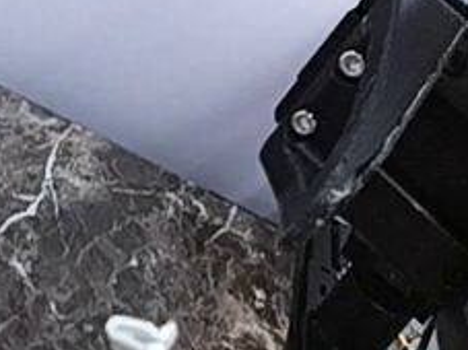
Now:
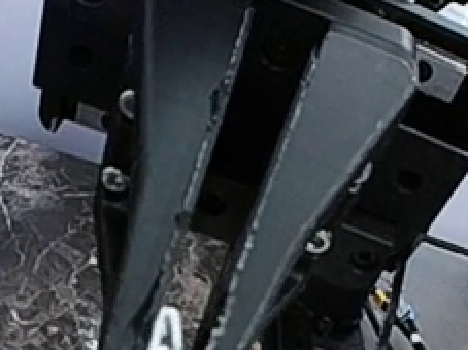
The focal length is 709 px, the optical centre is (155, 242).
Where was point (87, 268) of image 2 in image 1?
[127, 269]
